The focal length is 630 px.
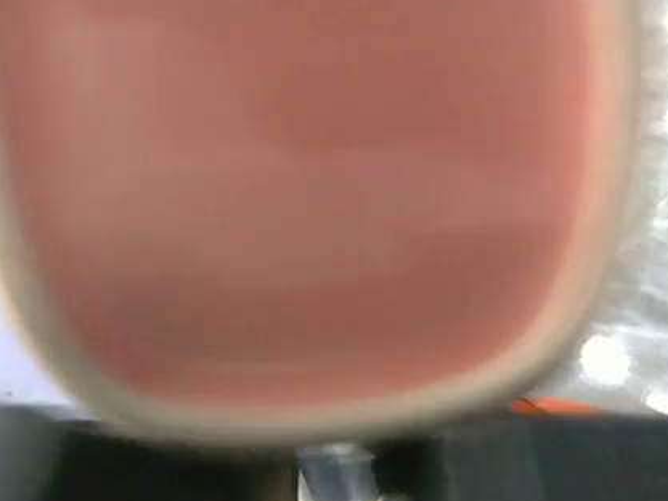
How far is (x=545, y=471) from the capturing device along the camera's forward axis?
0.104 feet

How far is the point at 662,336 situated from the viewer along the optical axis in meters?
0.381

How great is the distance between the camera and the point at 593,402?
0.410 meters

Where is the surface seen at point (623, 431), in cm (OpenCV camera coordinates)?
(1.5, 1.0, 3.3)

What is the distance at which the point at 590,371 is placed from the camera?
414mm

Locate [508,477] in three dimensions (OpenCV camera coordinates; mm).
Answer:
(9, 11, 32)

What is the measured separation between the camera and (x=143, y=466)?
0.048m

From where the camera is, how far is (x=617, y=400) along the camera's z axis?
0.396 meters

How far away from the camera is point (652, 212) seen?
0.399 metres

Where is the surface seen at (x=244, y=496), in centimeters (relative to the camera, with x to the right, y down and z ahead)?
(-1.0, 2.7, 7.0)

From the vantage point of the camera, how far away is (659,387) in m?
0.376

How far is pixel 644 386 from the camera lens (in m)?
0.383
